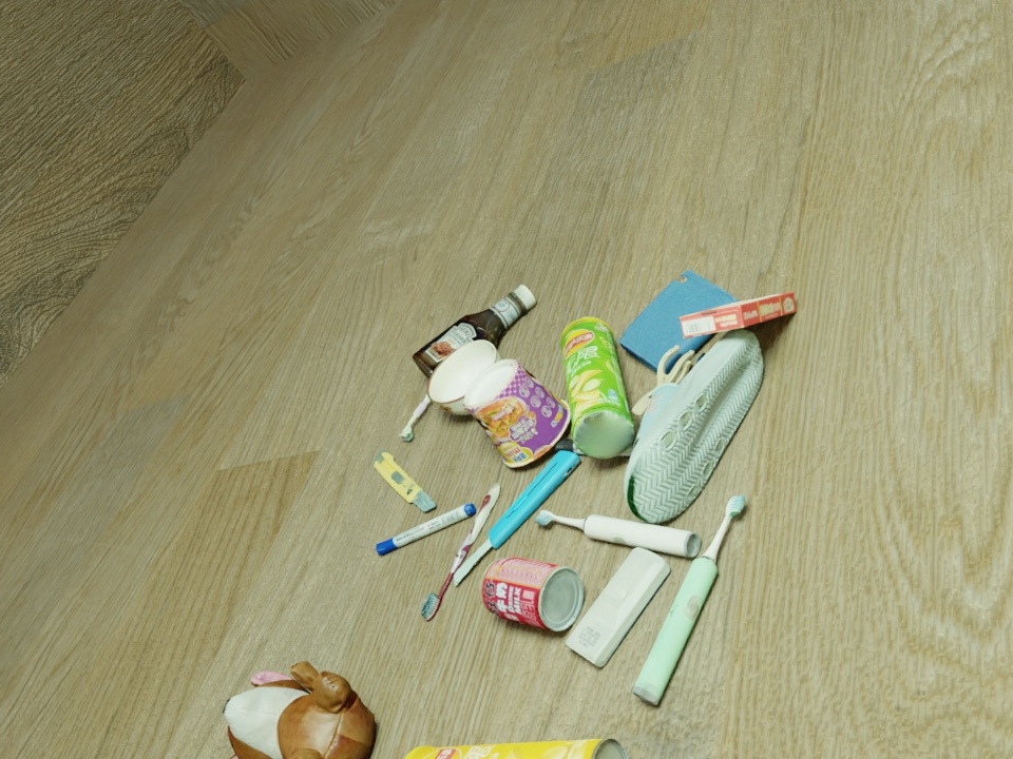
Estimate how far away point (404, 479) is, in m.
1.301
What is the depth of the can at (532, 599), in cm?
100.8
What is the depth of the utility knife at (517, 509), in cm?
113.9
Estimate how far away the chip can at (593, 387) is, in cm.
115.8
